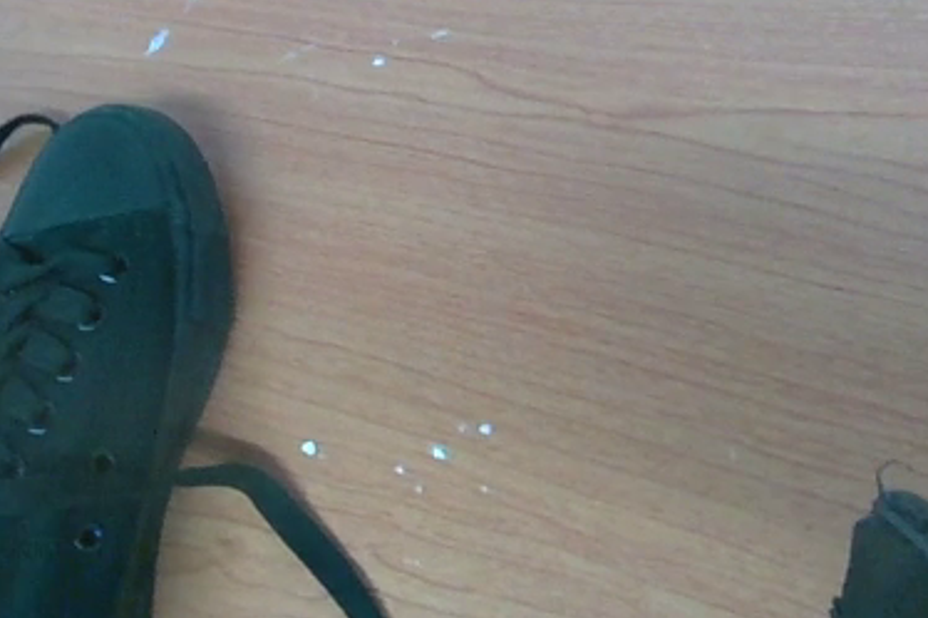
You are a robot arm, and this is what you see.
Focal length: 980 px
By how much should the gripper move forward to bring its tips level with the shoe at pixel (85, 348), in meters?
0.168
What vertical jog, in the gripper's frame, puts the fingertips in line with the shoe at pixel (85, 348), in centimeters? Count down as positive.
9.3
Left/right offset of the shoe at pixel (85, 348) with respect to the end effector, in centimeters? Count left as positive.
9.4
